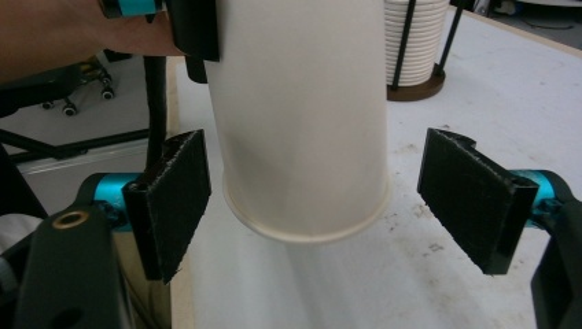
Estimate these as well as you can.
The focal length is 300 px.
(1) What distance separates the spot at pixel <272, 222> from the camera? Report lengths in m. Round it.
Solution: Approximately 0.12 m
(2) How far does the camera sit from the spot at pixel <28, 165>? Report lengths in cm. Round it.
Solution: Approximately 133 cm
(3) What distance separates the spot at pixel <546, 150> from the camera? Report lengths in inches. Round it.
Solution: Approximately 10 in
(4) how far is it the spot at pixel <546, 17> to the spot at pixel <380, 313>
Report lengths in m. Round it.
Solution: Approximately 3.10 m
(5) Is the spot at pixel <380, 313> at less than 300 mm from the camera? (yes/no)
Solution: Yes
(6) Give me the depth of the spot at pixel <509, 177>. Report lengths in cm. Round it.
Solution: Approximately 7 cm
